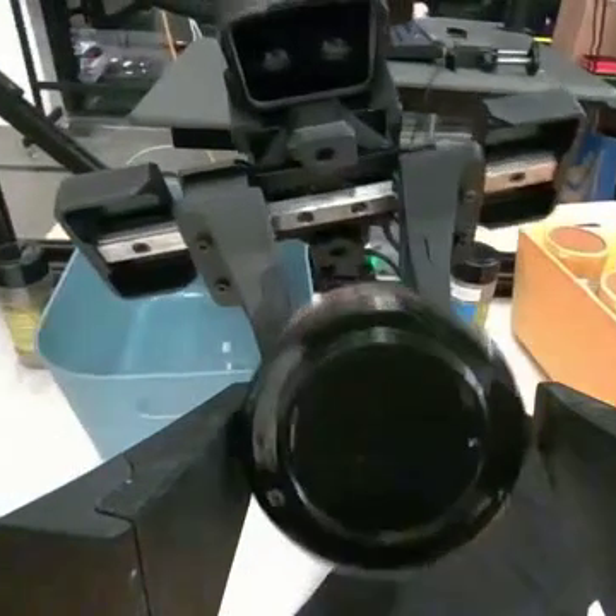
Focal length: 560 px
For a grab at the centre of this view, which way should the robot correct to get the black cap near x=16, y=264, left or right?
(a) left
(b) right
a
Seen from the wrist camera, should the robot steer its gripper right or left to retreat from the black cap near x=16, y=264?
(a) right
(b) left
a
